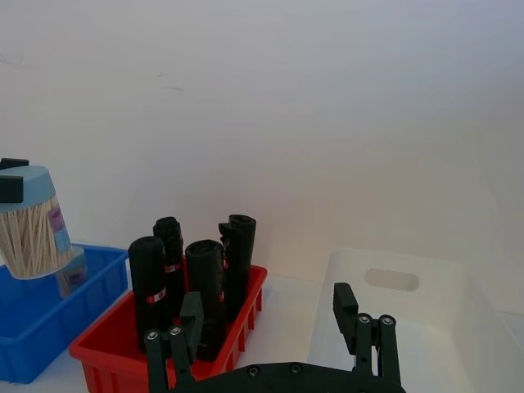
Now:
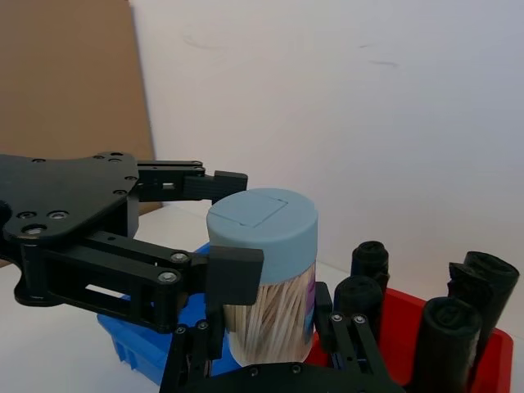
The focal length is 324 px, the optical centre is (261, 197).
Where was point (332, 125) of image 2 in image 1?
[146, 136]
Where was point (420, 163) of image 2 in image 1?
[210, 161]
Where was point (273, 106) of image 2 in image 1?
[95, 120]
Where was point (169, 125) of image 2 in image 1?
out of view
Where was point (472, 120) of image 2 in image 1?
[235, 129]
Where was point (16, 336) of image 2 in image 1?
out of view
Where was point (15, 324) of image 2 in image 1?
out of view
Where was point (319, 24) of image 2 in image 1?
[125, 55]
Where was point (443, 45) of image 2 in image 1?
[210, 78]
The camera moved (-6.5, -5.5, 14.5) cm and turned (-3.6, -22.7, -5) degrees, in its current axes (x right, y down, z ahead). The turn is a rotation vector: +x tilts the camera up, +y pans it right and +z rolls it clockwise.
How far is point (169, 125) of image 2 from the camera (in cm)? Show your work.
Same point in image 1: out of view, so can't triangulate
Depth ≈ 75.7 cm
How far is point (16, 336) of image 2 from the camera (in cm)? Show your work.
Same point in image 1: out of view, so can't triangulate
Depth ≈ 47.2 cm
